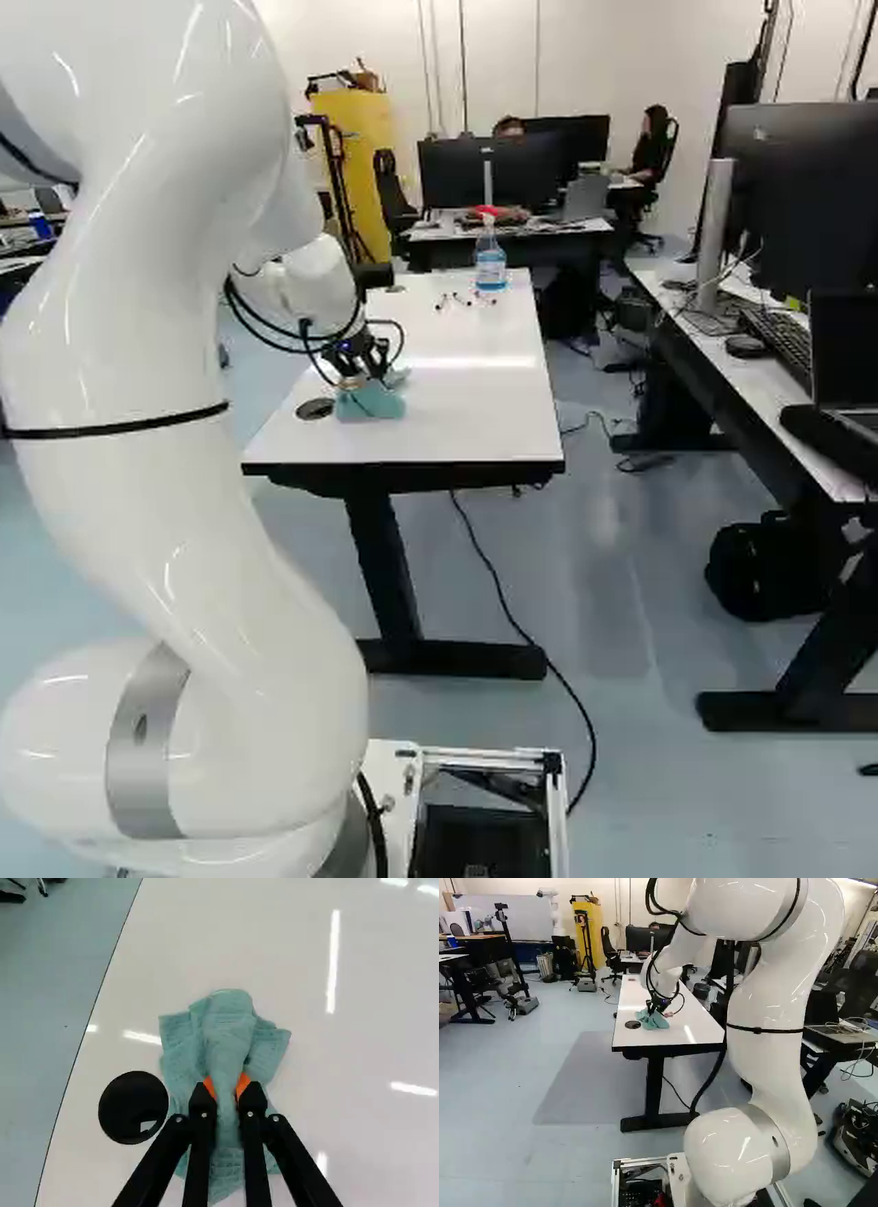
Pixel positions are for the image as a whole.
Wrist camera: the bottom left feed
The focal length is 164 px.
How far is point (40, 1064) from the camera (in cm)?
93.5
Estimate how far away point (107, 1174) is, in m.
0.189
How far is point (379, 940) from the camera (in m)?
0.265
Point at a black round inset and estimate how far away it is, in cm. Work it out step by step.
Pixel: (124, 1105)
Opposite edges: (133, 1071), (133, 1144)
Apparent size = 1144 − 1071 = 73 px
Actual size ≈ 8.9 cm
Depth = focal length × actual size ÷ apparent size = 164 × 8.9 ÷ 73 = 20.0 cm
